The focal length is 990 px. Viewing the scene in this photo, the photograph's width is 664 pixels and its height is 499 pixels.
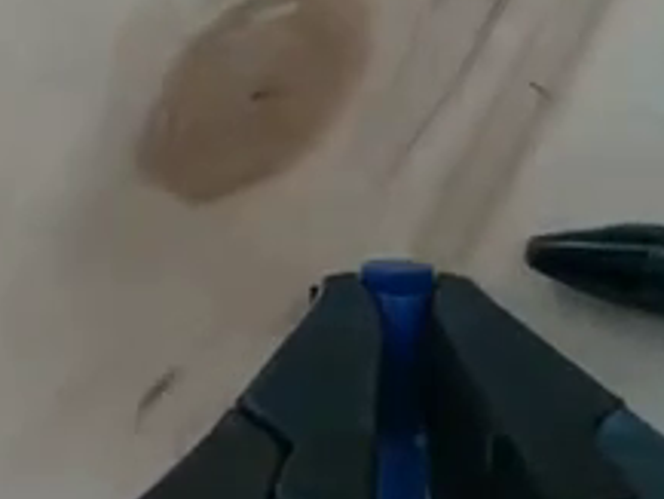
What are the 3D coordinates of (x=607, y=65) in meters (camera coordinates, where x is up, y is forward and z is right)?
(0.017, 0.090, 0.025)

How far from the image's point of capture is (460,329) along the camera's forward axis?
9.1cm

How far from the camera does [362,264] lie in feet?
0.293

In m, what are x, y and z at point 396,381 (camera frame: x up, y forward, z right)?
(-0.012, 0.092, 0.006)

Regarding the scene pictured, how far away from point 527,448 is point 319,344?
0.024 metres

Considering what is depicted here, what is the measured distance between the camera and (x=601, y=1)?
8.9 cm

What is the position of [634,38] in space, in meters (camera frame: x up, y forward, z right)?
(0.019, 0.090, 0.028)

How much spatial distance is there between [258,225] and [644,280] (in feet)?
0.113

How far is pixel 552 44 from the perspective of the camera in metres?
0.089

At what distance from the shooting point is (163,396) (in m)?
0.090

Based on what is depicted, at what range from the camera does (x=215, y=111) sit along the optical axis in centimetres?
8.4

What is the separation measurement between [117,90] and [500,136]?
35mm

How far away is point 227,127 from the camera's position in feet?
0.277

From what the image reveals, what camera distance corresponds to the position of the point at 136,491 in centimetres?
9.3

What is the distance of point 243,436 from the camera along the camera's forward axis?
0.072m
